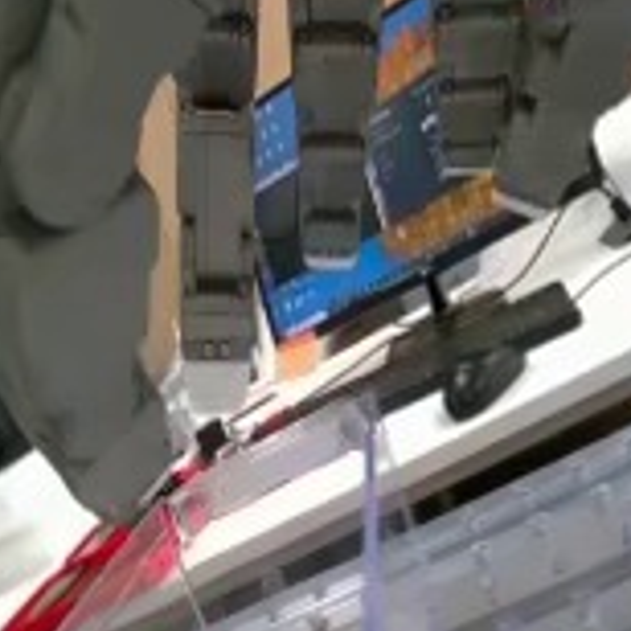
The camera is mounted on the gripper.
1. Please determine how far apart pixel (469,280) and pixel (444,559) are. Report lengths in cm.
Approx. 97.8 centimetres.
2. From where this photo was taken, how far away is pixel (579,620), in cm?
Approx. 17.4 centimetres.
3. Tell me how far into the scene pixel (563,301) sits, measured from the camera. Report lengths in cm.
Approx. 69.2 centimetres.
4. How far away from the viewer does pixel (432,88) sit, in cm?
Approx. 89.7 centimetres.
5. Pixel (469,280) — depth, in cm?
Approx. 116.9 centimetres.
